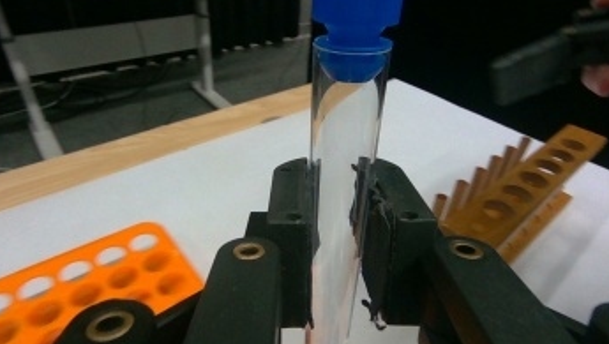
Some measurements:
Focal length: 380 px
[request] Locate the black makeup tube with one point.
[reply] There isn't a black makeup tube in this view.
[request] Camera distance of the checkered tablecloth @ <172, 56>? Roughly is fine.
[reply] I'd need a view that shows the checkered tablecloth, and this one doesn't.
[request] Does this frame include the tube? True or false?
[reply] True.
